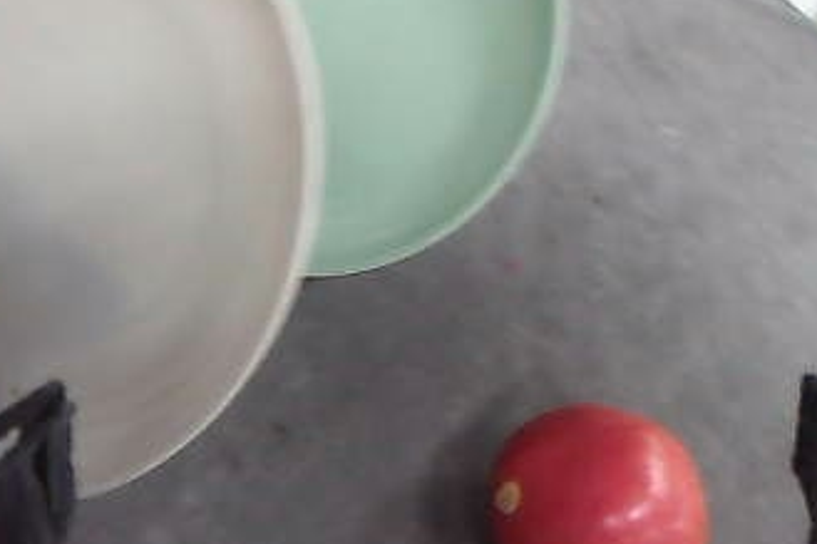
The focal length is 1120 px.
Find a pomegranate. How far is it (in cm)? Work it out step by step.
Pixel: (599, 517)
Edges: (487, 517), (708, 517)
Span in the image = 708 − 487 = 221 px
Real span ≈ 8.2 cm
Distance = focal length × real span ÷ span in the image = 1120 × 8.2 ÷ 221 = 41.6 cm
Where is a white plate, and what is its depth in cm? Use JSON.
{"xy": [31, 132], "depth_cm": 36.7}
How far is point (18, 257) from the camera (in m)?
0.36
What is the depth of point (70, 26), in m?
0.36
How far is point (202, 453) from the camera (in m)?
0.42
